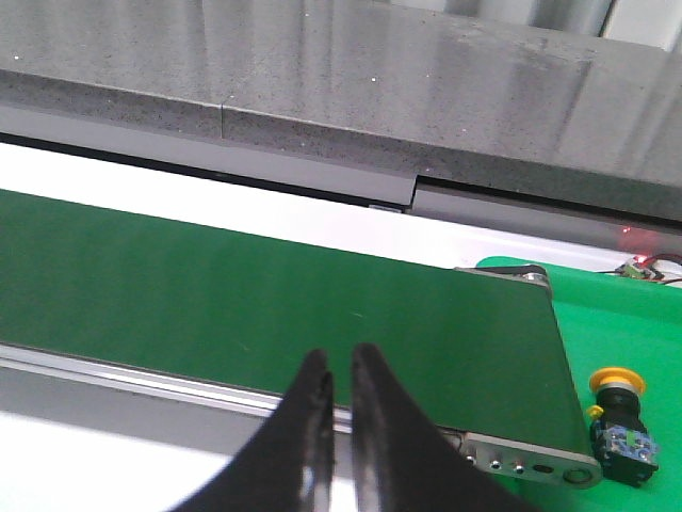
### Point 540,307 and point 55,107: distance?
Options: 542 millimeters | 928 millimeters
542 millimeters

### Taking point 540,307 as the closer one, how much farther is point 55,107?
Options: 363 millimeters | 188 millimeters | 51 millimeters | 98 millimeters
188 millimeters

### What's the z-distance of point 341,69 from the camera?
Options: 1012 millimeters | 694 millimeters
694 millimeters

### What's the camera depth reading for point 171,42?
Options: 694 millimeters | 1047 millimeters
694 millimeters

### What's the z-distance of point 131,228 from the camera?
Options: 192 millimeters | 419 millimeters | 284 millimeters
419 millimeters

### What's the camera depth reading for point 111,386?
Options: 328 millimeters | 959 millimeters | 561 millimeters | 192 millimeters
328 millimeters

